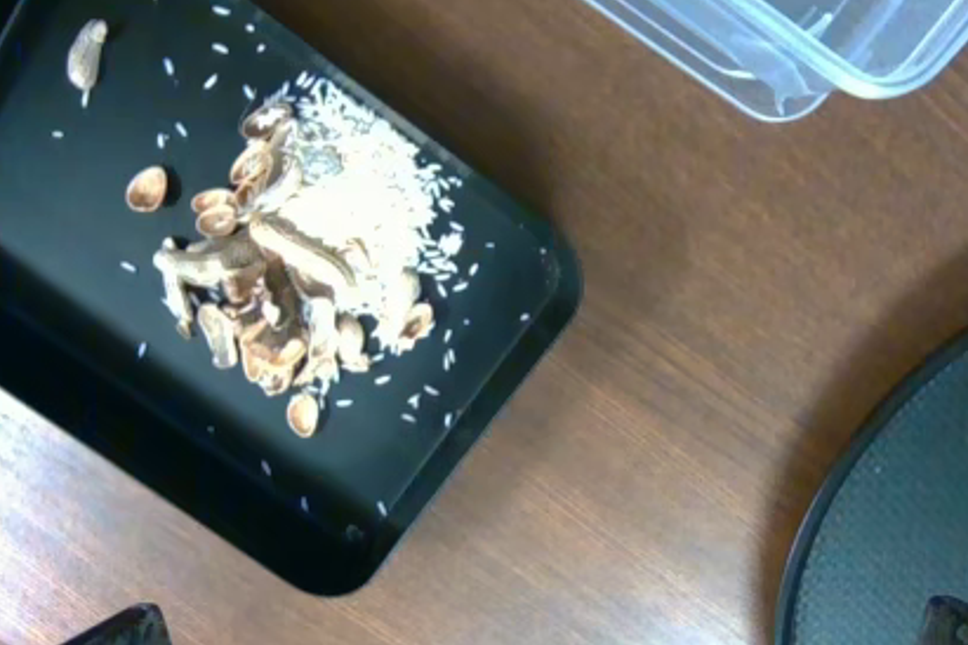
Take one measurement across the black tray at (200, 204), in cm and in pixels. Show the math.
True size ≈ 18.8 cm
Opposite edges: (54, 419), (307, 47)
Size in the image = √((307 - 54)² + (419 - 47)²) = 450 px
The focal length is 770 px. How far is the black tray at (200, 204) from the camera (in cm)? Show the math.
Distance from the camera = focal length × true size / size in the image = 770 × 18.8 / 450 = 32.2 cm
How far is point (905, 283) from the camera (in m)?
0.33
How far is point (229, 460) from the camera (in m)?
0.35
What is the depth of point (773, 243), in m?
0.33
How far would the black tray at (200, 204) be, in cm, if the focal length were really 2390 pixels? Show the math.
Distance from the camera = focal length × true size / size in the image = 2390 × 18.8 / 450 = 99.8 cm
